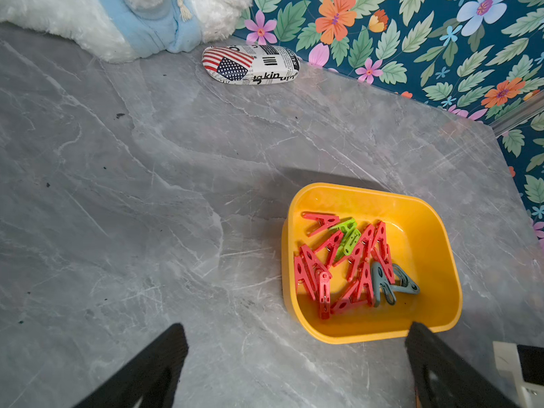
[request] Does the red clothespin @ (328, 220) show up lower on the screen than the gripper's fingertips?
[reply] No.
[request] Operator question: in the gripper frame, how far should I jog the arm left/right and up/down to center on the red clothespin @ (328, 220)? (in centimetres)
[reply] 3.9 centimetres right / 8.1 centimetres down.
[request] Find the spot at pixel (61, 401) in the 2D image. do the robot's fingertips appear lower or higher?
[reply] Higher.
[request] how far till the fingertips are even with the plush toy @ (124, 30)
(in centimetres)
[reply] Roughly 25.5 centimetres.
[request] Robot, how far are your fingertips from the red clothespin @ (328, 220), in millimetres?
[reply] Roughly 244 millimetres.
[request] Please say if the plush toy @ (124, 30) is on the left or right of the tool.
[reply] Left.
